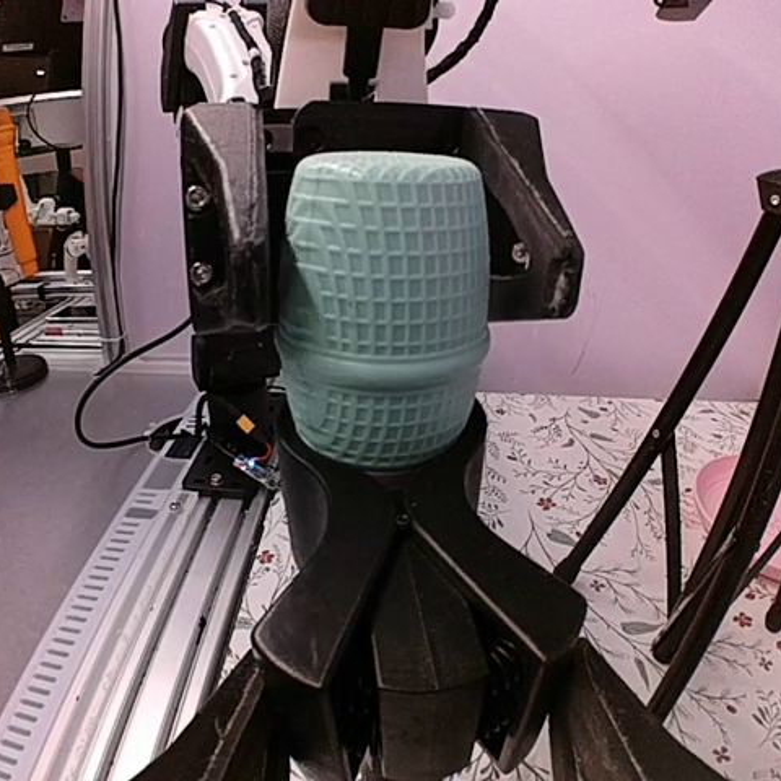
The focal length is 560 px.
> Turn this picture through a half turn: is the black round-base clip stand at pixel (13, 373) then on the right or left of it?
right
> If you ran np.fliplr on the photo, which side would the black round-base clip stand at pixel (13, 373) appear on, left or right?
right
